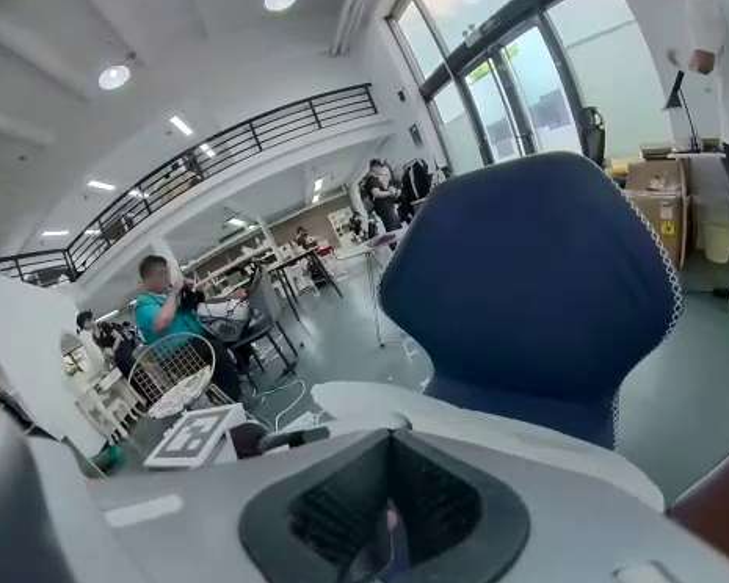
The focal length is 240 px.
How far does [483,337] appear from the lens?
350 millimetres

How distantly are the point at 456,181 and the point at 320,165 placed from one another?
16.120 feet

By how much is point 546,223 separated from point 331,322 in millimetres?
2174

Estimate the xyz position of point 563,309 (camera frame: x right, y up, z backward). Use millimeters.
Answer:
(262, -19, -250)

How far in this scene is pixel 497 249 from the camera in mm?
306

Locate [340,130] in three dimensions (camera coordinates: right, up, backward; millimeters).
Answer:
(-487, 3011, -4068)

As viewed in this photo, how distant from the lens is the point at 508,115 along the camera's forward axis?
2.273 meters

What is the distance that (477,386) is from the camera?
1.317 ft

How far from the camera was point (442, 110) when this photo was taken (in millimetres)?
3213

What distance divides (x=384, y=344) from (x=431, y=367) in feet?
1.499

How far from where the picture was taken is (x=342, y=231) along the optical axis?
508.5cm

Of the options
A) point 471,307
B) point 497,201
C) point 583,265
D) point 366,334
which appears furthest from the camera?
point 366,334

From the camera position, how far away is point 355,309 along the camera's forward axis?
237.4cm

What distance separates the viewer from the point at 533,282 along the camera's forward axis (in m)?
0.276

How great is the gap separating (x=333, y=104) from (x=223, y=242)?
11.686 feet

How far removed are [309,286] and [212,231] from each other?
2660mm

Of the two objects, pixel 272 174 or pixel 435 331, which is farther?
pixel 272 174

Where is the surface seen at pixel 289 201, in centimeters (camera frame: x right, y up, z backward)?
(-163.8, 195.7, -497.9)

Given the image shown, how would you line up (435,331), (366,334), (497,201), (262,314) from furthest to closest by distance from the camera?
1. (366,334)
2. (262,314)
3. (435,331)
4. (497,201)

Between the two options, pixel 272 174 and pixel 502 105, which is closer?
pixel 502 105

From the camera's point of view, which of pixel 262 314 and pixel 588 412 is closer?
pixel 588 412

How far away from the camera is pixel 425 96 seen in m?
3.284

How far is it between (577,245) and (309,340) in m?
2.113
